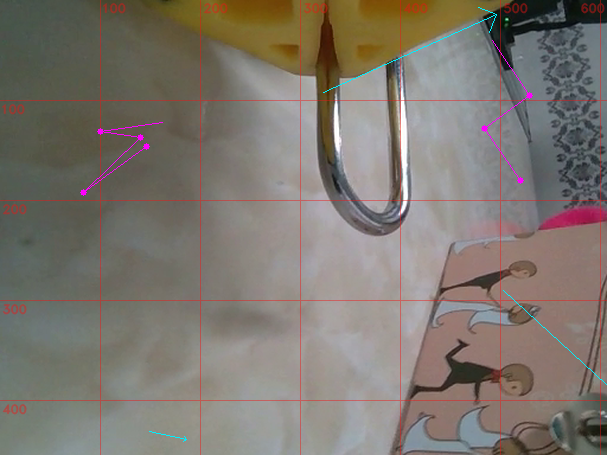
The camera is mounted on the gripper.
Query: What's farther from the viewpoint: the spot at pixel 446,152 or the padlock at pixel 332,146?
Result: spot at pixel 446,152
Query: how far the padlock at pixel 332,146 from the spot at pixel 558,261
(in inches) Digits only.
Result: 5.3
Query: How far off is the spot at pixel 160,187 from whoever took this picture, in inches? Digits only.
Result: 3.0
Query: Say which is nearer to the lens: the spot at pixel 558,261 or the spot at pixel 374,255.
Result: spot at pixel 374,255
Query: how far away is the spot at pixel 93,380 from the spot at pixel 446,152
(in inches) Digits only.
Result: 8.5
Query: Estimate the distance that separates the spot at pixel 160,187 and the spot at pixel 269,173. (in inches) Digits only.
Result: 1.2
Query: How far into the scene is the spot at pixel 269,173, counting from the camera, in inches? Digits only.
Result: 4.1
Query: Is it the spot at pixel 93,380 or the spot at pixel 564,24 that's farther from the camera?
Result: spot at pixel 564,24
